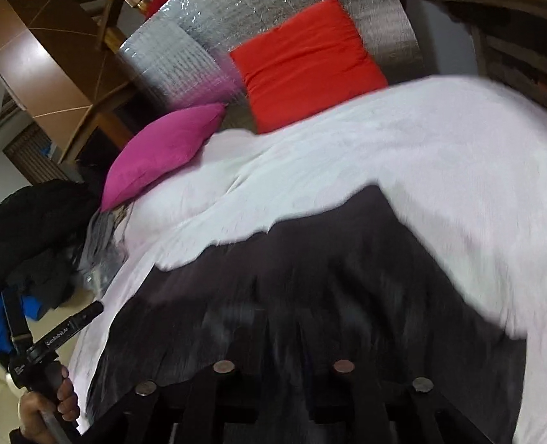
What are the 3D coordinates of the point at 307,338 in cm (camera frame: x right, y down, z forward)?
(1.3, 4.5, 9.3)

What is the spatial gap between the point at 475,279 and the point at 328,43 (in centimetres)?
68.2

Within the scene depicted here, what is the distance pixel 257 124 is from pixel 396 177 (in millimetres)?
510

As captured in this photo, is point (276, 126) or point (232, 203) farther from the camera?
point (276, 126)

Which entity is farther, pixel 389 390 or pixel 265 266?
pixel 265 266

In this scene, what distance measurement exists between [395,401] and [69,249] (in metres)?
0.925

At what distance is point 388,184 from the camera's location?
300mm

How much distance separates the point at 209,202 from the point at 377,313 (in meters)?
0.490

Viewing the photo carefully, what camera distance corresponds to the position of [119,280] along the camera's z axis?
24.88 inches

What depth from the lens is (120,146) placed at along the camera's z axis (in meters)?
0.866

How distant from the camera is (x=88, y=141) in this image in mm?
837

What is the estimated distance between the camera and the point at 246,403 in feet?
0.206

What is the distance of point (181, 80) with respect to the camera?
856 millimetres

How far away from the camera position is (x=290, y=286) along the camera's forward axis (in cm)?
21.6

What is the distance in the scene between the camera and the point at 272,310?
202 mm

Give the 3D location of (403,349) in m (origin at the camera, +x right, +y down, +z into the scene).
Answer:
(0.082, 0.078, 0.132)

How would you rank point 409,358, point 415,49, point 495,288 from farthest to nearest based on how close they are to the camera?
point 415,49 → point 495,288 → point 409,358

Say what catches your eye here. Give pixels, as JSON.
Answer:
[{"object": "silver padded board", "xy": [267, 17]}]
